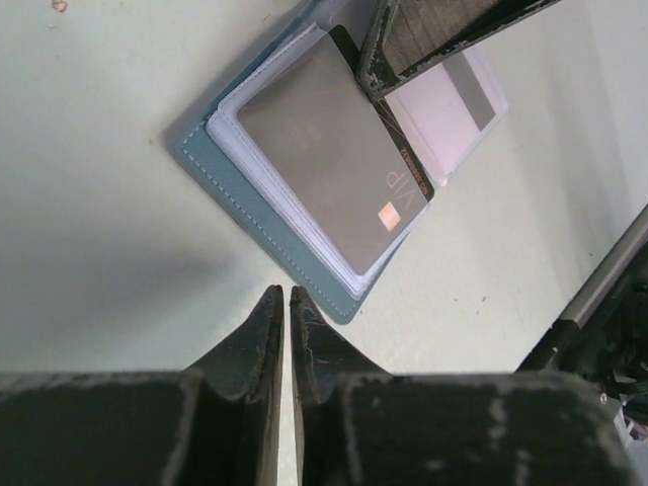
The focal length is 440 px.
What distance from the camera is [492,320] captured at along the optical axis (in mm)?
257

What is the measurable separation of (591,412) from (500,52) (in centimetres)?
27.4

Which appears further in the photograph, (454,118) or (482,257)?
(482,257)

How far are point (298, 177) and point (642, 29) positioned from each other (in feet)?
1.285

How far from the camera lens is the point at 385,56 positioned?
0.160 metres

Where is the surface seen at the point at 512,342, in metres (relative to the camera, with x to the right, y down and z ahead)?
(0.113, 0.060, 0.270)

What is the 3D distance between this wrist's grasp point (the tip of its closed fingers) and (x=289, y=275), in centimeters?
2.6

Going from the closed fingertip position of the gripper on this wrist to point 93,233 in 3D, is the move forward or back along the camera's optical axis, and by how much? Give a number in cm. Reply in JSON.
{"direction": "back", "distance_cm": 1.9}

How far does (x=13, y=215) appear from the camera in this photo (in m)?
0.117

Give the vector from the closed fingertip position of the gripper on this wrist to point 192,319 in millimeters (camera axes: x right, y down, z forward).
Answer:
(-33, 9, 1)

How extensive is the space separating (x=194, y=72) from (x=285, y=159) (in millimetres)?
44

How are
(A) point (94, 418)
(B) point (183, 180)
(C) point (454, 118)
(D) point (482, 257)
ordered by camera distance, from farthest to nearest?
(D) point (482, 257)
(C) point (454, 118)
(B) point (183, 180)
(A) point (94, 418)

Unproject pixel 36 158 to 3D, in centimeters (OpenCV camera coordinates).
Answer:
(-8.4, -2.5, 12.1)

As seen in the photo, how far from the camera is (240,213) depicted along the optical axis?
15.6 cm

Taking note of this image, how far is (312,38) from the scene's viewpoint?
0.536 feet

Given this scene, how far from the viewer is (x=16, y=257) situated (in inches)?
4.63

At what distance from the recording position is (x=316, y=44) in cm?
16.4

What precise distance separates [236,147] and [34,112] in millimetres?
61

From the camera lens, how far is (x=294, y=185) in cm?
16.2

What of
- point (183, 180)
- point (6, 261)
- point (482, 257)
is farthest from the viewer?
point (482, 257)

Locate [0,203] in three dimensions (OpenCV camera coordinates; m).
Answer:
(-0.092, -0.011, 0.115)

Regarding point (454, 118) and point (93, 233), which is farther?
point (454, 118)

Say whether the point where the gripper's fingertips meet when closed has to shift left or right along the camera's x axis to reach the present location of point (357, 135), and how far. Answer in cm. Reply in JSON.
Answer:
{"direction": "right", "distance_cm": 2.7}

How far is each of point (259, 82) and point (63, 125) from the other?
0.214ft

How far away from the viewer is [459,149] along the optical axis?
0.683 feet

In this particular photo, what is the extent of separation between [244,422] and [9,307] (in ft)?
0.353
